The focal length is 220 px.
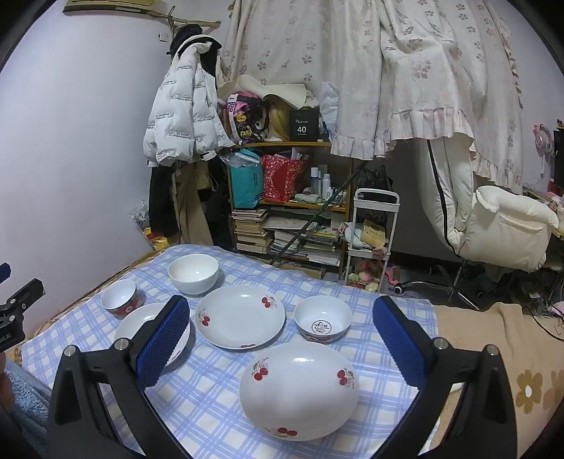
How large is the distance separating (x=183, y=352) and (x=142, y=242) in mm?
1250

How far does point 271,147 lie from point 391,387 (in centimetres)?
113.7

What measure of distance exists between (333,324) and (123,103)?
1.602 metres

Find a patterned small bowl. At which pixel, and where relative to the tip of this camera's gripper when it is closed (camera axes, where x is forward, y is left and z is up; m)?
(323, 323), offset (0.293, -0.085, -0.150)

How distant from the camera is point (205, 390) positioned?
0.918ft

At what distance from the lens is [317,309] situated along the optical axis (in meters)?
0.440

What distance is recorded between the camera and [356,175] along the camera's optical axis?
99.3cm

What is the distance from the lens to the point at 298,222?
4.031ft

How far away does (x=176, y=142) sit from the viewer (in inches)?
33.37

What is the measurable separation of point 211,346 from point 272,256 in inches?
37.83

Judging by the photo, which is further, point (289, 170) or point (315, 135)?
point (289, 170)

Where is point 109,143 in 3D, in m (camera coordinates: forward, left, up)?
(0.928, 1.061, 0.560)

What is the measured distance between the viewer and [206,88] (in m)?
0.955

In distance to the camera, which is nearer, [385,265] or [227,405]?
[227,405]

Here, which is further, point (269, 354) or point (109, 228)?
point (109, 228)

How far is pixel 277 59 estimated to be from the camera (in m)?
1.026

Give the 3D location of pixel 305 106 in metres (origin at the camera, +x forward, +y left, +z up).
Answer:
(1.057, -0.128, 0.709)

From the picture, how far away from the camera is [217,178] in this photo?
132.8 centimetres
